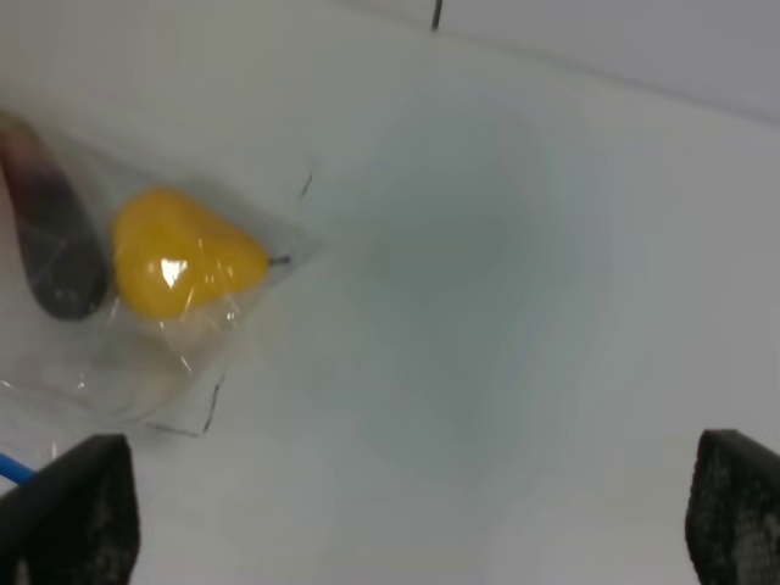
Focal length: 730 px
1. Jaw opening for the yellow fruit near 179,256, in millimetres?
76 mm
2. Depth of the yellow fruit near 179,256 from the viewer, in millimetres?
446 mm
